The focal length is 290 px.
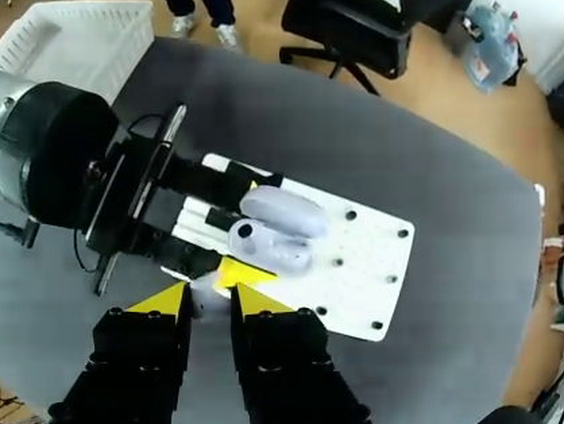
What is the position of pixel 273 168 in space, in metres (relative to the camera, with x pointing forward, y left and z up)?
(0.367, 0.011, 0.056)

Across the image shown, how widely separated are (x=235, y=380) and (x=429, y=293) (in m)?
0.280

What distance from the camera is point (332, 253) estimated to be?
0.345m

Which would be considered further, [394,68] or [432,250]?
[394,68]

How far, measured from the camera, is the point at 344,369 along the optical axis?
1.055 feet

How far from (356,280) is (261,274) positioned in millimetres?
215

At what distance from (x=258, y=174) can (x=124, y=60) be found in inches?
10.77

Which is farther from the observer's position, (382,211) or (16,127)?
(382,211)

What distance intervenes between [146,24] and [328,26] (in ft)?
2.330

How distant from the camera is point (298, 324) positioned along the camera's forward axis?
90 mm

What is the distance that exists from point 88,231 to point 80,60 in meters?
0.449

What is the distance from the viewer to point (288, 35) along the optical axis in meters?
1.379

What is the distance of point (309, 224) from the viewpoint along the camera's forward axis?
14.7 centimetres

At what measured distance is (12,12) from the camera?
1230 millimetres

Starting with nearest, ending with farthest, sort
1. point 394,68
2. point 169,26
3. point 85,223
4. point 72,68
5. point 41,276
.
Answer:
point 85,223, point 41,276, point 72,68, point 394,68, point 169,26

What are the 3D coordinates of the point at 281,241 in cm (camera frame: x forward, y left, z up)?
(15.1, 0.0, -1.5)

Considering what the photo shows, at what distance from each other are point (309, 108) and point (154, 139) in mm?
289

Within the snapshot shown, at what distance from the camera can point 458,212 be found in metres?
0.391

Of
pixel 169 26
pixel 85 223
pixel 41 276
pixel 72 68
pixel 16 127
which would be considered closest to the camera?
pixel 16 127

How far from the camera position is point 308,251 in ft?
0.502

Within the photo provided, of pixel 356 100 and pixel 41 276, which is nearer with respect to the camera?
pixel 41 276

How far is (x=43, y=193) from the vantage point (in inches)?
3.43

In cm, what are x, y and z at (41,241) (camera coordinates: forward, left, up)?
(29.5, 33.1, -5.1)
